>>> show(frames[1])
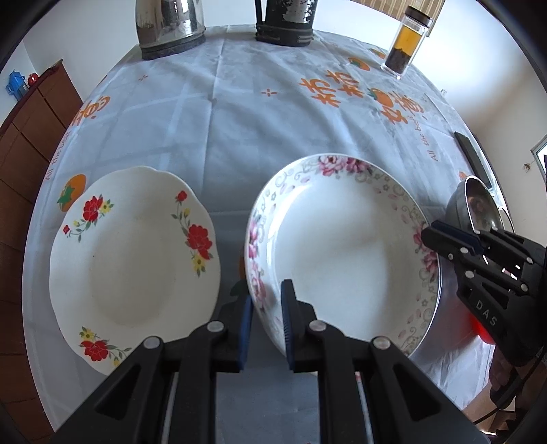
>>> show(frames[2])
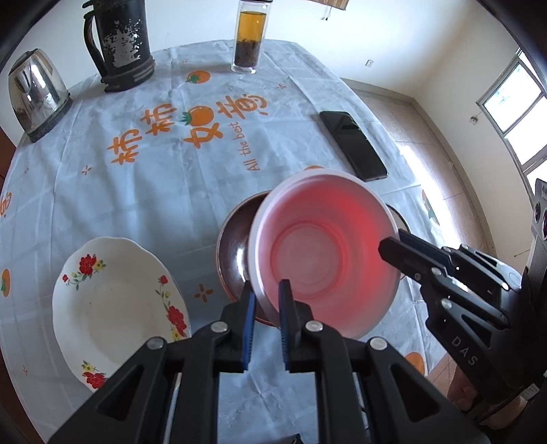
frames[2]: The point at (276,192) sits 5 inches from the camera.
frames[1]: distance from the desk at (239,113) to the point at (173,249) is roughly 7 inches
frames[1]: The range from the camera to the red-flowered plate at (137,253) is 6 inches.
